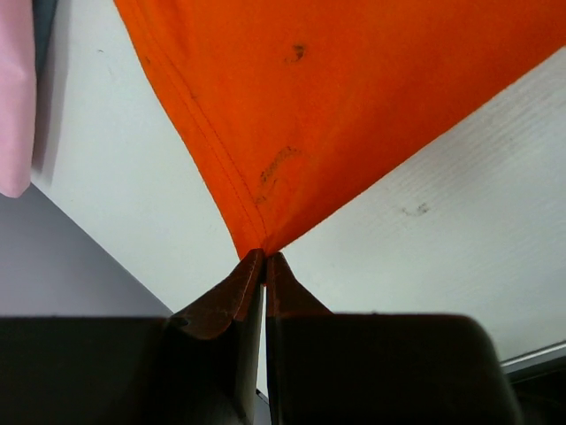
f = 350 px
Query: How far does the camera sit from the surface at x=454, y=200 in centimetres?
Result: Approximately 22.0 centimeters.
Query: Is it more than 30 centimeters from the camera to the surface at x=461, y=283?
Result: No.
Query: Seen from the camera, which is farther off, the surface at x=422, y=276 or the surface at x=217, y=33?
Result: The surface at x=422, y=276.
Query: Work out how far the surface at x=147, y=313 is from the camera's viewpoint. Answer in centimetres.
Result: Approximately 40.6 centimeters.
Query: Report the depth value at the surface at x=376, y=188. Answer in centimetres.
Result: Approximately 23.7 centimeters.
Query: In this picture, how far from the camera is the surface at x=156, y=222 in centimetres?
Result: Approximately 33.4 centimeters.
